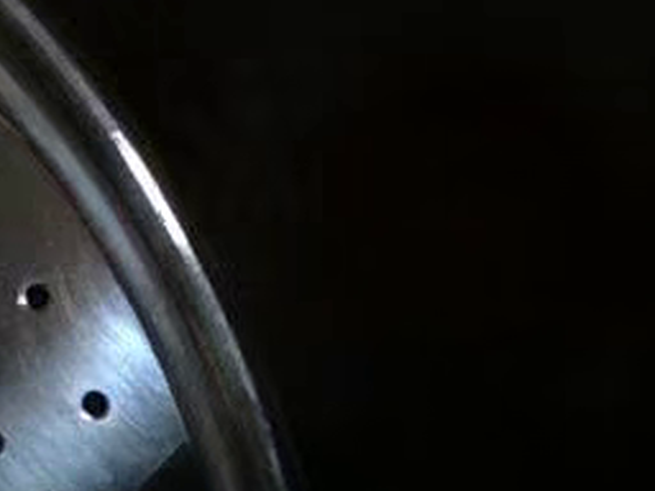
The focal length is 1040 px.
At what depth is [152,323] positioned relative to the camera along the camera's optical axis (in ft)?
0.283

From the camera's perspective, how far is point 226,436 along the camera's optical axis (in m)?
0.083

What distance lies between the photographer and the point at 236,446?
83mm

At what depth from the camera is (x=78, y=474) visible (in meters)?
0.152

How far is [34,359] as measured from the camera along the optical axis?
0.500 feet

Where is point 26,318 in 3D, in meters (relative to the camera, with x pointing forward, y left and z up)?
(0.152, 0.046, -0.011)

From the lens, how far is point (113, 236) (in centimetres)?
8.7

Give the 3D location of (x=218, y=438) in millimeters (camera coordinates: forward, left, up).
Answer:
(83, 9, -16)

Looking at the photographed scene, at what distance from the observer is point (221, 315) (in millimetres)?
85

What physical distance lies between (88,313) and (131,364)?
0.41 inches

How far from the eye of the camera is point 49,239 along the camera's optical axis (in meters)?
0.152

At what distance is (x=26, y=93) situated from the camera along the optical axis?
0.290ft

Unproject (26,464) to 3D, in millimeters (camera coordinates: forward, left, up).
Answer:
(152, 47, -34)
